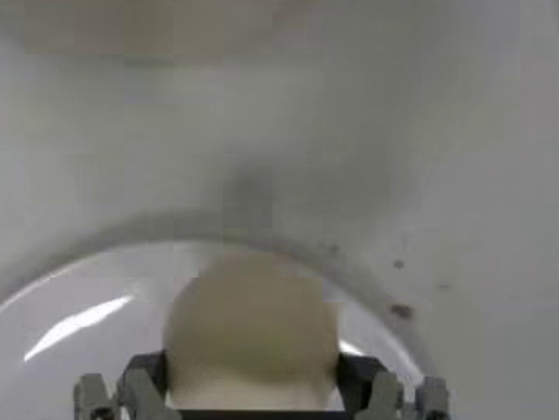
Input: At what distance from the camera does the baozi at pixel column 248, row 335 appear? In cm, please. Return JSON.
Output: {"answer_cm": 21.0}
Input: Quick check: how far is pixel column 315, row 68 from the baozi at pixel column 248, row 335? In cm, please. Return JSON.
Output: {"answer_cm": 21.7}
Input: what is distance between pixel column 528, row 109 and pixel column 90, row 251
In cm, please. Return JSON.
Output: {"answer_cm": 32.5}
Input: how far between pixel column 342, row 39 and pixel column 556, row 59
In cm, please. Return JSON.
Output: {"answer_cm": 16.1}
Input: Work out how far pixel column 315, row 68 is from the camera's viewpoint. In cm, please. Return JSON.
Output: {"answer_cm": 36.3}
